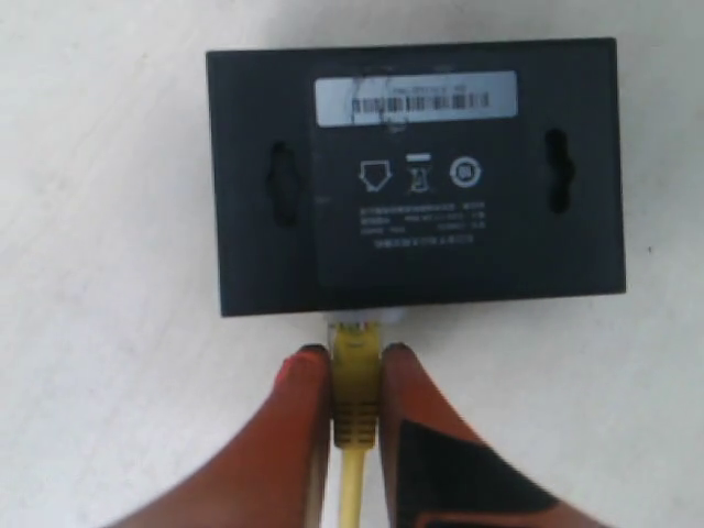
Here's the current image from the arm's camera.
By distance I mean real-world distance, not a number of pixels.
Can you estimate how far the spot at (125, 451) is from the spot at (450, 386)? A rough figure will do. 3 in
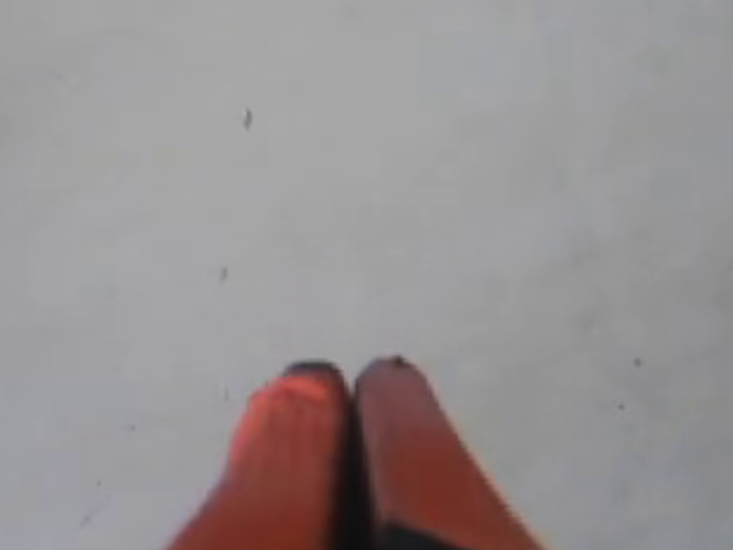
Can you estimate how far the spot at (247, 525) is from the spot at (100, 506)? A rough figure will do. 12 in
